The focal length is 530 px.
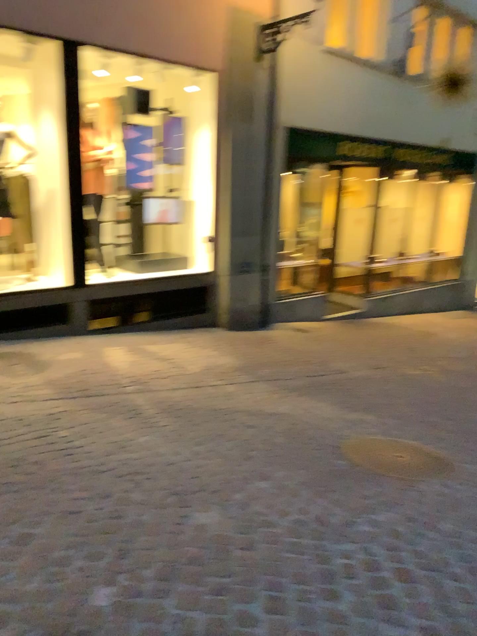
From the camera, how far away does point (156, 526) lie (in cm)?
225

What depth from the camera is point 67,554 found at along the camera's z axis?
2008 millimetres

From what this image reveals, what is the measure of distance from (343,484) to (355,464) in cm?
31

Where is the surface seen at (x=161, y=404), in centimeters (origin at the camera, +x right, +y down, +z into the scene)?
(-56, 69, 387)

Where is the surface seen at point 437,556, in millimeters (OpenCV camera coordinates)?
(838, 1030, 2211)

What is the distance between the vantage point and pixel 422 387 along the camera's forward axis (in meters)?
4.94

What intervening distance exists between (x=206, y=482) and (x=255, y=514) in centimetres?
37

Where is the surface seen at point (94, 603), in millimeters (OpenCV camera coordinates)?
(-475, 972, 1749)

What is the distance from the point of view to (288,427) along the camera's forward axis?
144 inches

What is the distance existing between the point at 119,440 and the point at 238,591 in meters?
1.47

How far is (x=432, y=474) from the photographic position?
3.07m

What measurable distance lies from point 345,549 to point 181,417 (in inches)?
66.5

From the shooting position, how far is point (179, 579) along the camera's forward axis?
192cm

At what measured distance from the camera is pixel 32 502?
93.0 inches

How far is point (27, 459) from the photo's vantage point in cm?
276

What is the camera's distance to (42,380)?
13.6ft

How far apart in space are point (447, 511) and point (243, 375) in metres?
2.55
